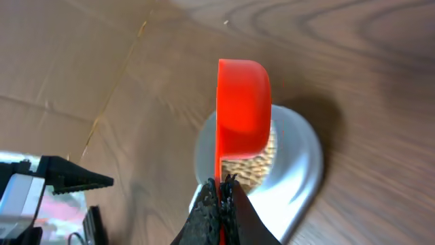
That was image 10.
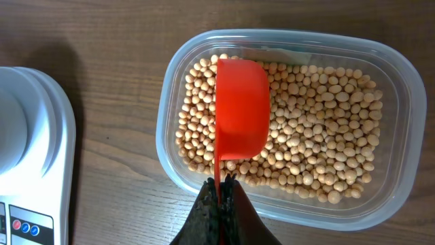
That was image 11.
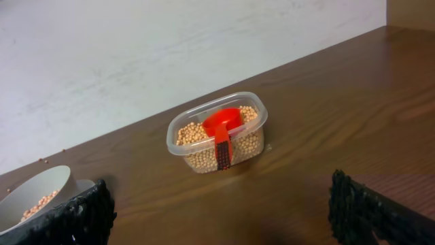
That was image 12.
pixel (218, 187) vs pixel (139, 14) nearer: pixel (218, 187)
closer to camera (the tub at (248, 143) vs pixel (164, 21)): the tub at (248, 143)
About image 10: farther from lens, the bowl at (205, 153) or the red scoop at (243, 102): the bowl
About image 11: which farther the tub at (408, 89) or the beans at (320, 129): the beans
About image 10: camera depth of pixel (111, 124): 790 mm
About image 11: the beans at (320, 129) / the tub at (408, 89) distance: 55 mm
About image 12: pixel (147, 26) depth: 522 mm
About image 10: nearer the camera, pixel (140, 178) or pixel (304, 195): pixel (304, 195)
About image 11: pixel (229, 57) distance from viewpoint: 165 mm
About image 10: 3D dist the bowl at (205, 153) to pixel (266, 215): 107 mm
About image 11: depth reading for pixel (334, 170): 150 mm
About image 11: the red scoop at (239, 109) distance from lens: 98 mm
